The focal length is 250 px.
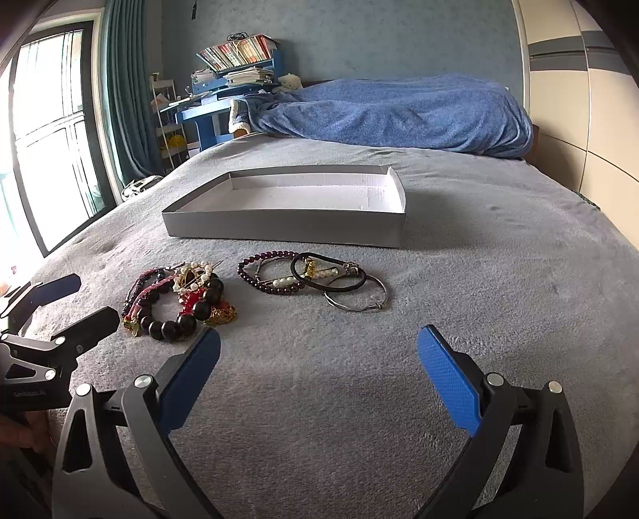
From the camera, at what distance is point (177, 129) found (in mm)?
1793

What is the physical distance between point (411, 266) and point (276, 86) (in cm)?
181.9

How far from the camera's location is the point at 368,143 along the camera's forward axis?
2.966 feet

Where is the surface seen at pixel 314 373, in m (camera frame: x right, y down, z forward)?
(-0.001, 0.063, 0.129)

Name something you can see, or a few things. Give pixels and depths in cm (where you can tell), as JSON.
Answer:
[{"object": "window", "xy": [43, 139]}, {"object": "empty grey tray", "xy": [279, 229], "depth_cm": 24.5}]

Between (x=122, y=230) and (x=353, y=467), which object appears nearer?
(x=353, y=467)

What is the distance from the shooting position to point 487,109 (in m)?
0.654

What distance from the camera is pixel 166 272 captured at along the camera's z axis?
22.6 centimetres

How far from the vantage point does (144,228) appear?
0.334 metres

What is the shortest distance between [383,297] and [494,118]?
981mm

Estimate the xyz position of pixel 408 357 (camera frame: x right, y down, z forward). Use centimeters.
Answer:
(5.5, 5.7, 13.1)

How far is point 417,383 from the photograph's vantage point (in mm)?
115

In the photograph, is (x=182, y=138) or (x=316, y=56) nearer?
(x=316, y=56)

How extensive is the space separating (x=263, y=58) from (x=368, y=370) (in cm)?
194.8

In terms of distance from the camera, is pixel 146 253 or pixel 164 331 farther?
pixel 146 253

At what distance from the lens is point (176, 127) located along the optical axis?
69.97 inches

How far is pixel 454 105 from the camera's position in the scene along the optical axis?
0.753m

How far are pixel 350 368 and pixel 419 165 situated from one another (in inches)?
21.67
